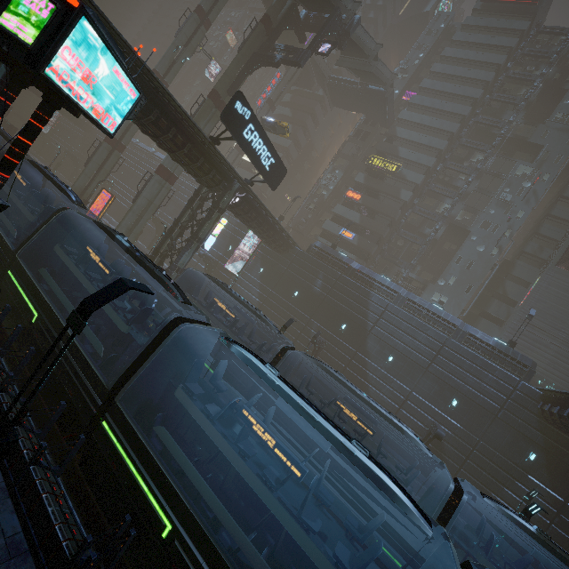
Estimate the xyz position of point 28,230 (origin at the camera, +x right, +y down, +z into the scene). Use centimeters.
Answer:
(-1382, -291, 1538)

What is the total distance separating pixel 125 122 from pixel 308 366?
34526 millimetres

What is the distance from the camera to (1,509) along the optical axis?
234 inches

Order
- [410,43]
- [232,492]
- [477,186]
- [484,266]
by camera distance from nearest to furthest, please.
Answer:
[232,492] < [484,266] < [477,186] < [410,43]

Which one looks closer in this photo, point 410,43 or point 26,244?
point 26,244

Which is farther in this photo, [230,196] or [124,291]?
[230,196]

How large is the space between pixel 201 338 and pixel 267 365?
256 cm

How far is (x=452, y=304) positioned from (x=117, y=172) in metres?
59.6

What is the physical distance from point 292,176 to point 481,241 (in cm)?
3669

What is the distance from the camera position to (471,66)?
42844 mm

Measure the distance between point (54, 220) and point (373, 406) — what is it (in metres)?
15.4

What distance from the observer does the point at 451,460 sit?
2397 centimetres

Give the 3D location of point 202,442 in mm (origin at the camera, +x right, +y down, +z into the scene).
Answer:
(-2663, 5109, 9211)

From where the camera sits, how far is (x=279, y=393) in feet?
23.5

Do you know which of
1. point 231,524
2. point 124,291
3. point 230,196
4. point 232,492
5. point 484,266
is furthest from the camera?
point 484,266

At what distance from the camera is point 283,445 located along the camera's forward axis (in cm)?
600

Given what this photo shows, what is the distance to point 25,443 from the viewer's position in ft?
21.8

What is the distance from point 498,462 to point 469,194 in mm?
33840

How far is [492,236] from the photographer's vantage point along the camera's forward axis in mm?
38281

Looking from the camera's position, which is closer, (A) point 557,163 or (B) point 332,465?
(B) point 332,465

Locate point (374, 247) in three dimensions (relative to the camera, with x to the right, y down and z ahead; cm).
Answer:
(1292, -528, 4072)

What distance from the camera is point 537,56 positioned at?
40.6 metres

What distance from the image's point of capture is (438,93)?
43625 mm
